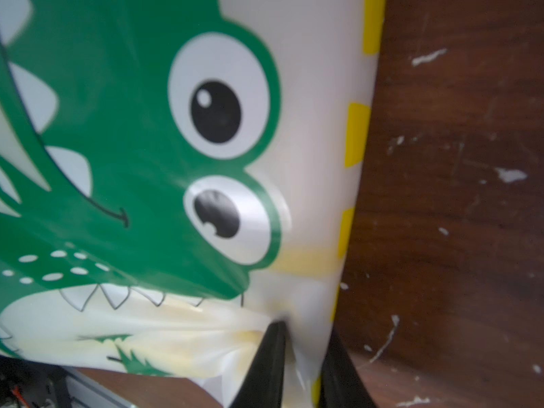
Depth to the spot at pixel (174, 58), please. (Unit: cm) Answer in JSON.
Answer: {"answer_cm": 7}
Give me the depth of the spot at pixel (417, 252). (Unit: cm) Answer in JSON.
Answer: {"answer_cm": 8}
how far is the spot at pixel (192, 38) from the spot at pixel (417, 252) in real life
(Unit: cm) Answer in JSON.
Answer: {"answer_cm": 10}
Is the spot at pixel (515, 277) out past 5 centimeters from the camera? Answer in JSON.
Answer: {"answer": true}
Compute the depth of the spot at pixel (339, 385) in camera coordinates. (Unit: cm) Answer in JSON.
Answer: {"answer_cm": 6}
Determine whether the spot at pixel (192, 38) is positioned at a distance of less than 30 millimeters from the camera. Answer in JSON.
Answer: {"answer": false}
